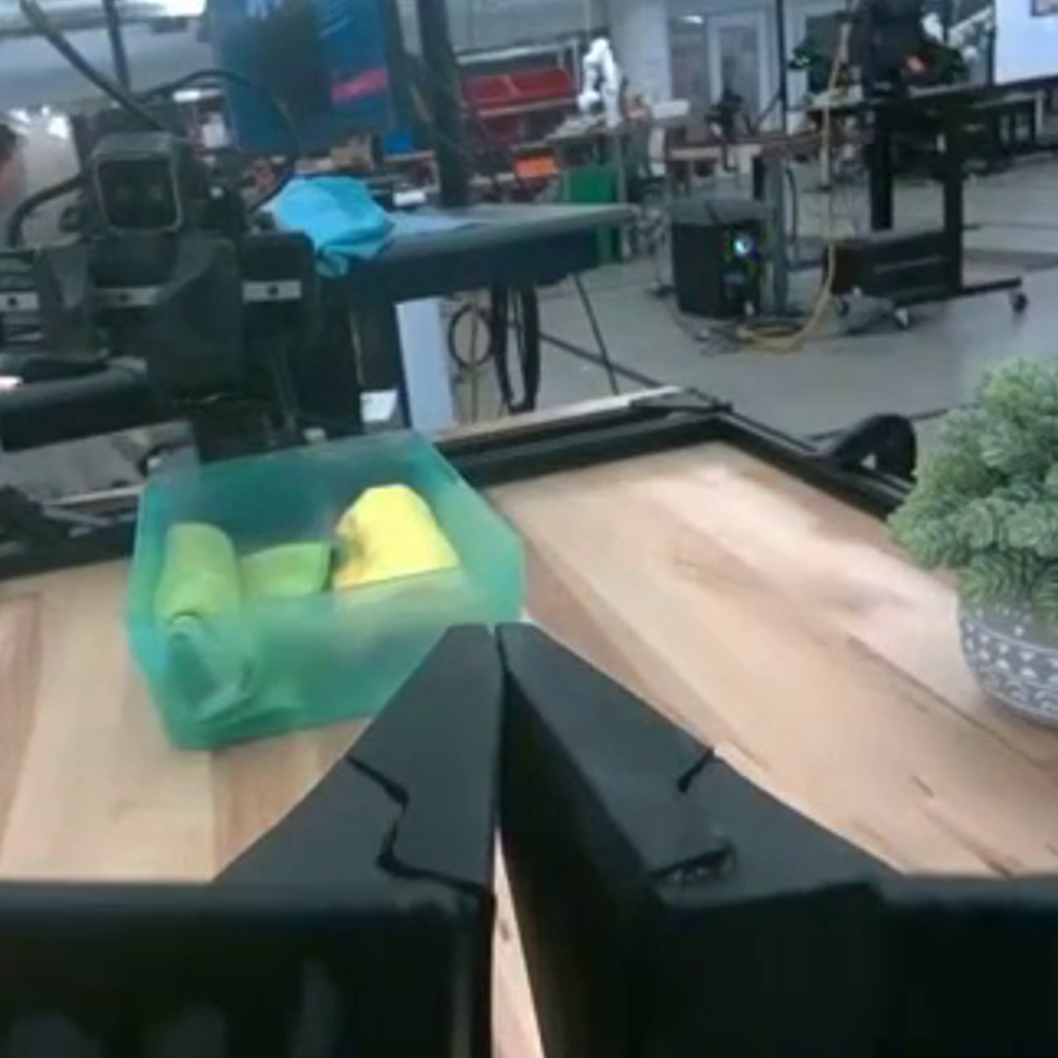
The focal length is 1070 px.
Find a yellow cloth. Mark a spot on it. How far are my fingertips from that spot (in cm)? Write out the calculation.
Where the fingertips would meet: pixel (482, 661), depth ≈ 10.9 cm
Yellow cloth: pixel (394, 545), depth ≈ 57.0 cm
Ahead = object depth − fingertip depth = 57.0 − 10.9 = 46.1 cm
Right of the fingertips ≈ -0.2 cm
Down from the fingertips ≈ 1.6 cm
Total distance = √(ahead² + right² + down²) = √(46.1² + (-0.2)² + 1.6²) = 46.1 cm
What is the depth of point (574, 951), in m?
0.074
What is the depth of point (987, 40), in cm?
468.6
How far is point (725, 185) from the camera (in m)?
4.833
